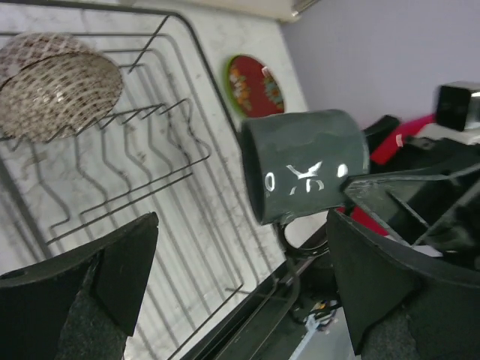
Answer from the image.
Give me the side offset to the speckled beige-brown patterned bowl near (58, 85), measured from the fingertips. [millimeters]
left: 158 mm

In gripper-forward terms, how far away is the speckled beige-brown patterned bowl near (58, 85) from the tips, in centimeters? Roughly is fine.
14 cm

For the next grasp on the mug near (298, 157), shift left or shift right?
right

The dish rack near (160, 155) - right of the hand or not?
no

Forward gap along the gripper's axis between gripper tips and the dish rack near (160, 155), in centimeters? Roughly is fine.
22 cm

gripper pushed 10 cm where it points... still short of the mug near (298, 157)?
no

